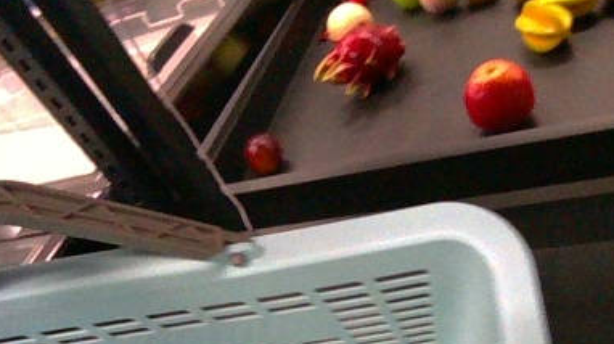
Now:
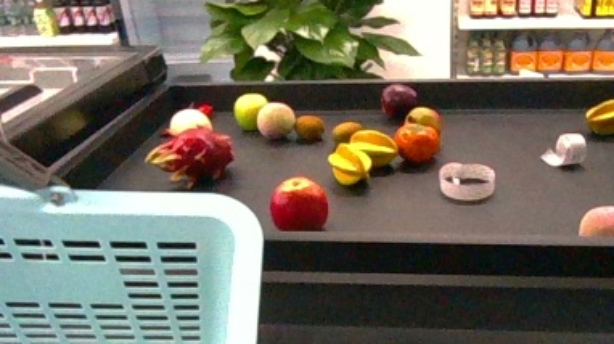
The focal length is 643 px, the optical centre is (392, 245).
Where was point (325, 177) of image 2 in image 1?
[515, 48]
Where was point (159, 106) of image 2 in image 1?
[311, 8]
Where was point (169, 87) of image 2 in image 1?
out of view
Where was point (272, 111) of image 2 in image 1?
out of view
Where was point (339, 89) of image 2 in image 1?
out of view
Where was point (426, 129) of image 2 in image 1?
out of view
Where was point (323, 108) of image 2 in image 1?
out of view
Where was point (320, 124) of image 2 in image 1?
out of view
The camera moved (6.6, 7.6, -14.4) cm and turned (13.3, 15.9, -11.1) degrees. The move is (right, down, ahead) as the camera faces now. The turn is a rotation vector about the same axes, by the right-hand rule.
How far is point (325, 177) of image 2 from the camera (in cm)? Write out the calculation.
Match in image 1: (515, 48)
Lens distortion: small
Corrected for the turn = (515, 48) rotated by (-13.3, -15.9, 11.1) degrees = (353, 214)
Disparity in y = 214 − 177 = 37 px
Pixels from centre = 214 − 245 = -31 px
Depth = (focal length × move down − pixels from centre × move ahead) ÷ disparity = (643 × 7.6 − (-31) × (-14.4)) ÷ 37 = (4886.8 − 446.4) ÷ 37 = 4440.4 ÷ 37 = 120.0 cm
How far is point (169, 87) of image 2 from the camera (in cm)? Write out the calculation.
Match in image 1: out of view, so can't triangulate
Depth ≈ 153.8 cm
